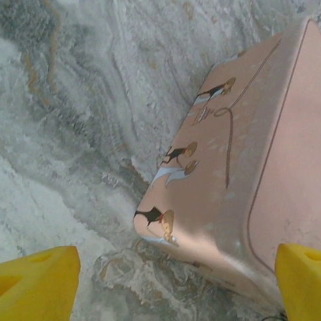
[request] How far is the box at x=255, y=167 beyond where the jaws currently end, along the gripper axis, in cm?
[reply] 4.1 cm.
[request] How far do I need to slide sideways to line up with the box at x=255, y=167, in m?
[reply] Right by 0.039 m.
